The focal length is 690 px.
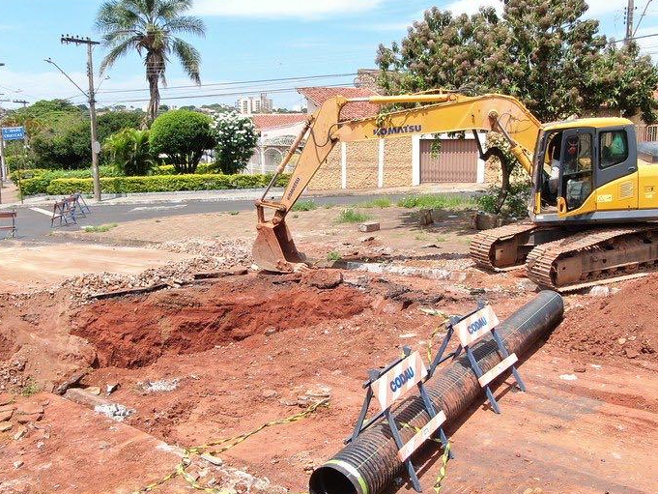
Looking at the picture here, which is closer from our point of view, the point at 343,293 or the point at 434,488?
the point at 434,488

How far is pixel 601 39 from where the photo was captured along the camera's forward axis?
18488mm

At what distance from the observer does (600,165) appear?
12595 millimetres

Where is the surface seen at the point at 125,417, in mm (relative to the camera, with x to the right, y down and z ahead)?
(-2370, 1976, 7883)

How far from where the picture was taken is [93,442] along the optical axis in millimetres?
7046

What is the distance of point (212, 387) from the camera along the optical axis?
8865mm

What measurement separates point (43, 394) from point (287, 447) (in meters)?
3.59

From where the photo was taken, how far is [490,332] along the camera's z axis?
830 cm

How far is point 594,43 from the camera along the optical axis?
60.6 feet

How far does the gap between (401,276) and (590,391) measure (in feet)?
19.8

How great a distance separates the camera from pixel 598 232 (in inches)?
505

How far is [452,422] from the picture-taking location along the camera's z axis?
727 cm

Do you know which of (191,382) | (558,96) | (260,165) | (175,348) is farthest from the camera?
(260,165)

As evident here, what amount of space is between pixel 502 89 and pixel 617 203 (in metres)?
6.40

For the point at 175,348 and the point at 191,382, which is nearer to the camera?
the point at 191,382

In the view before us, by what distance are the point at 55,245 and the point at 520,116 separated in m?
14.7

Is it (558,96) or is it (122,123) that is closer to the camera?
(558,96)

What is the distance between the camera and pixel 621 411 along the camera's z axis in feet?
24.9

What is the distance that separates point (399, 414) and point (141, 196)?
34.9 m

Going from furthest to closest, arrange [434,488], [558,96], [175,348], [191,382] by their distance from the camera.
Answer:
1. [558,96]
2. [175,348]
3. [191,382]
4. [434,488]

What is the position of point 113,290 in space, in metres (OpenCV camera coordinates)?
(-3.87, 0.78, 12.21)

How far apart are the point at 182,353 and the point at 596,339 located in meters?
6.08

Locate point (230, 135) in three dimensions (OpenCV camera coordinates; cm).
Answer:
(-606, -680, 4212)
